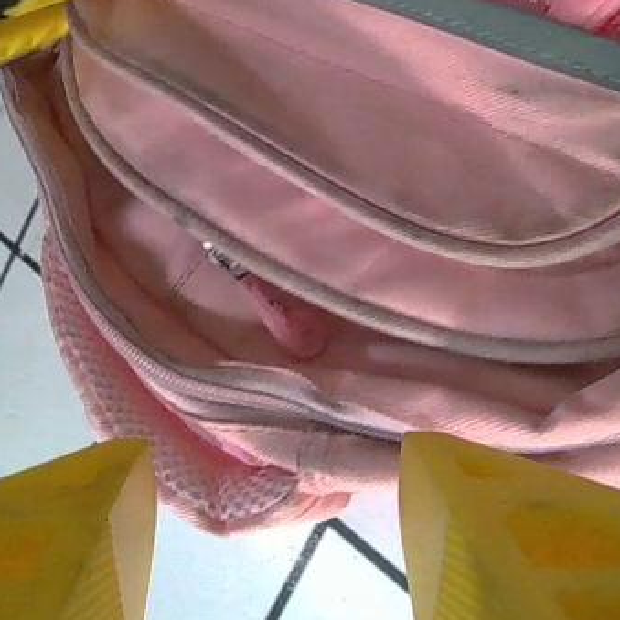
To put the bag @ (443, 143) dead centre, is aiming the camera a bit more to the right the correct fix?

yes

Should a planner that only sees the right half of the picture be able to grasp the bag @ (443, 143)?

yes

